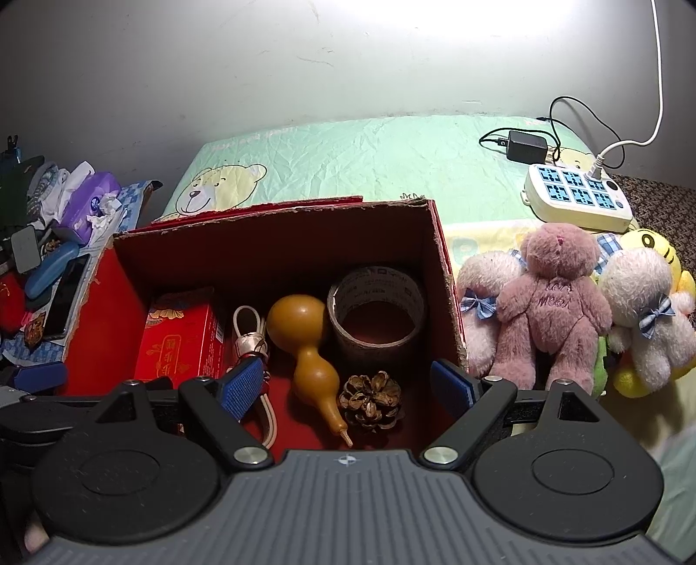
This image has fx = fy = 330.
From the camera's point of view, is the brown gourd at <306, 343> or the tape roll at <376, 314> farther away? the tape roll
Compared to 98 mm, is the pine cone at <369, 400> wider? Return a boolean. false
